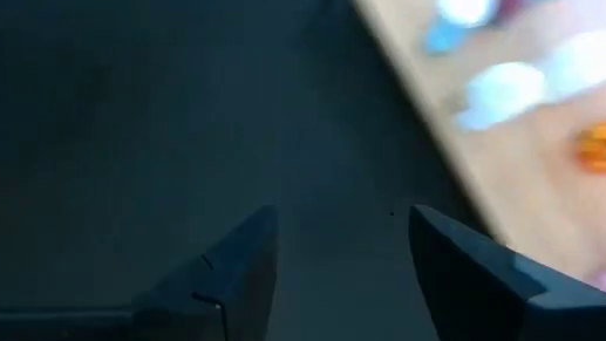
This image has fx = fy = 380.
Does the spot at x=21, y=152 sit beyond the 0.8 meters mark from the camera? no
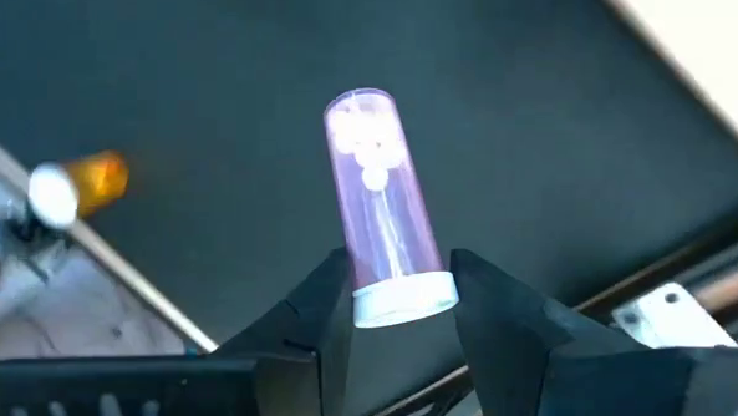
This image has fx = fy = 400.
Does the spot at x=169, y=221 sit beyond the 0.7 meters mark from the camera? no
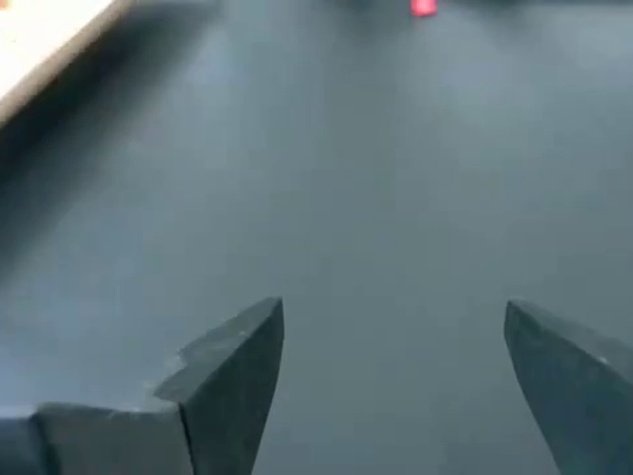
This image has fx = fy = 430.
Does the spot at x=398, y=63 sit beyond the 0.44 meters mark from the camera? no
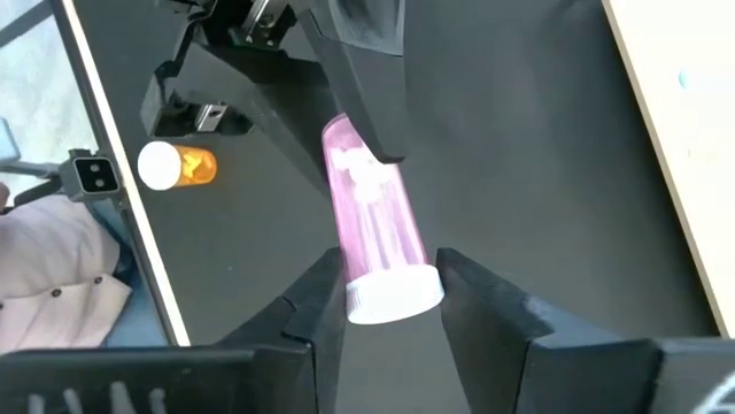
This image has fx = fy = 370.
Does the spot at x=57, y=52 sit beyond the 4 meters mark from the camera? no
